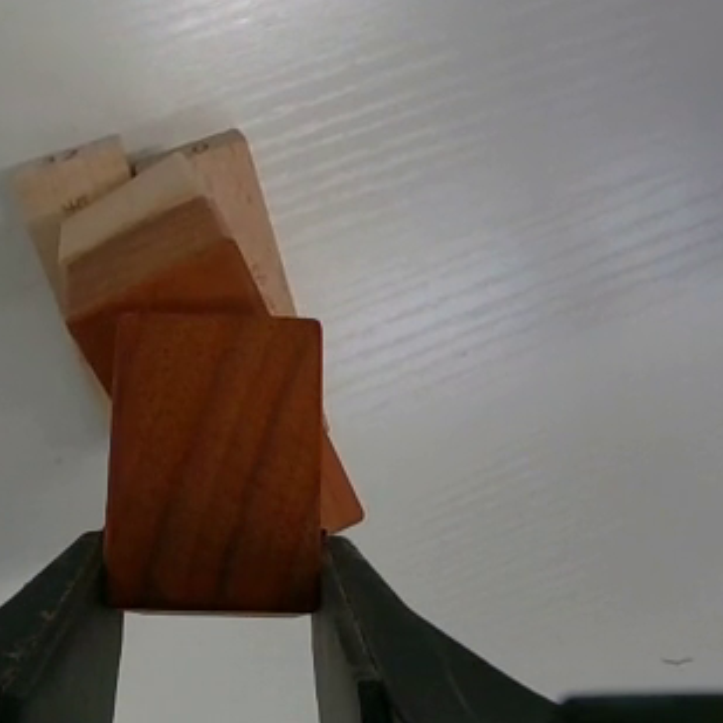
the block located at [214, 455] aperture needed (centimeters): 2.9
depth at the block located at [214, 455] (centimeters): 12.6
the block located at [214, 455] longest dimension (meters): 0.041
